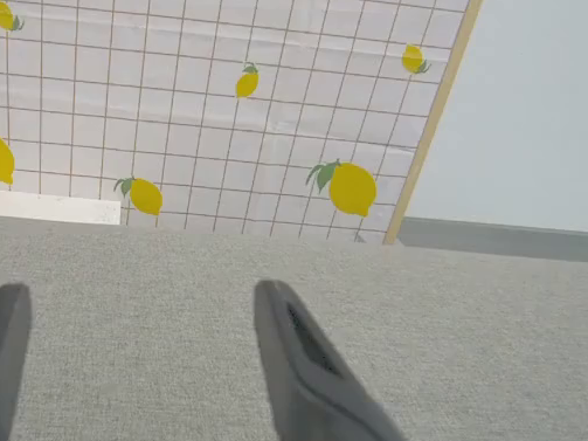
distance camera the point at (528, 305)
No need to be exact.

42 cm, roughly.

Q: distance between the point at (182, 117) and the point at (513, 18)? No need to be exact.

56 cm or so.

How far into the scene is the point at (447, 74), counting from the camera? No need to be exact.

I'd estimate 88 cm.

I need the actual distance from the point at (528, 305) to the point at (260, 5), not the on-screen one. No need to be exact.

Best guess: 52 cm.

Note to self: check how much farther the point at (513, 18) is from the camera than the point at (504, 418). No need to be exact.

Close to 75 cm.

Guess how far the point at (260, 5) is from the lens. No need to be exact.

I'd say 77 cm.

